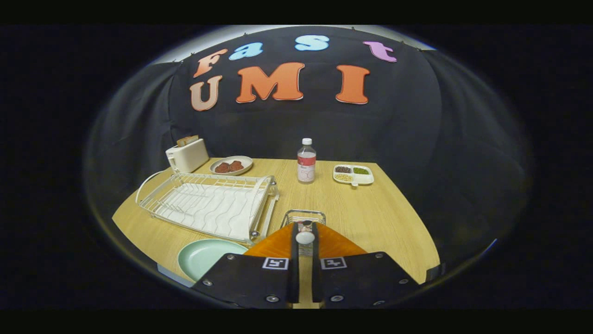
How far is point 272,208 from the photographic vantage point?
41.1 centimetres

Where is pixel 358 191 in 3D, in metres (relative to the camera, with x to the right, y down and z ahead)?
(0.202, 0.075, 0.503)

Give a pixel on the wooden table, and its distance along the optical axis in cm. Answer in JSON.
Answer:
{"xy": [370, 218], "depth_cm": 38.8}

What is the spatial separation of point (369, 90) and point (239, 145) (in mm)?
721

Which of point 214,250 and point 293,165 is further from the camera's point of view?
point 293,165

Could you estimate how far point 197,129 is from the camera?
722 mm

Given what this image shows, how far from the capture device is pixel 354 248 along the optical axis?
9.1 cm

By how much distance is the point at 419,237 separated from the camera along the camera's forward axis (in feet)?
0.94

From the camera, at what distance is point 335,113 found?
2.056 ft

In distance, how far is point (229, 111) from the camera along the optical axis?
25.76 inches

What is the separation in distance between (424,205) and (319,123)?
84.2cm

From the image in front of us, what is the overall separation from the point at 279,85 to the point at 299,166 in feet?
1.47

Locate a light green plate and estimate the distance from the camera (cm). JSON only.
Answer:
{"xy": [206, 256], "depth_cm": 23.4}

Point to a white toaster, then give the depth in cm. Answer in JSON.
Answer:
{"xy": [187, 155], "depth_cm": 55.6}

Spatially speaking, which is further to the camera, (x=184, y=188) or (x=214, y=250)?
(x=184, y=188)

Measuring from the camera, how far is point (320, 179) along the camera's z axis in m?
0.57

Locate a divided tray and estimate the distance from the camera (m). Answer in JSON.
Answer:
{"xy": [353, 175], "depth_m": 0.575}

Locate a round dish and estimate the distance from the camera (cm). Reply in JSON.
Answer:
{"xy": [230, 165], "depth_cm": 63.8}

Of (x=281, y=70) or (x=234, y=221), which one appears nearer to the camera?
(x=234, y=221)

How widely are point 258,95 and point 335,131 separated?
0.41 metres

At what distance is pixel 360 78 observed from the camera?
52.4 centimetres

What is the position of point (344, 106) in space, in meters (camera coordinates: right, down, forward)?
(0.197, -0.344, 0.604)

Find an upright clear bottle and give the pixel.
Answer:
[306, 161]
